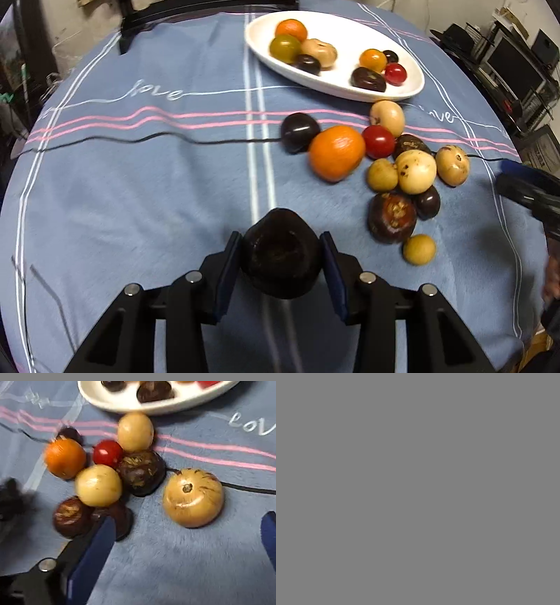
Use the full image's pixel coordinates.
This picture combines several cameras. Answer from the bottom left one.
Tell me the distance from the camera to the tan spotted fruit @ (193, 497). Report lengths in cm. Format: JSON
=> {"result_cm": 17}
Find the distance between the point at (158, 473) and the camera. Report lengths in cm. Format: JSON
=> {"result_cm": 21}
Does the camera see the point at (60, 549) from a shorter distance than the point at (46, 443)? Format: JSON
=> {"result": true}
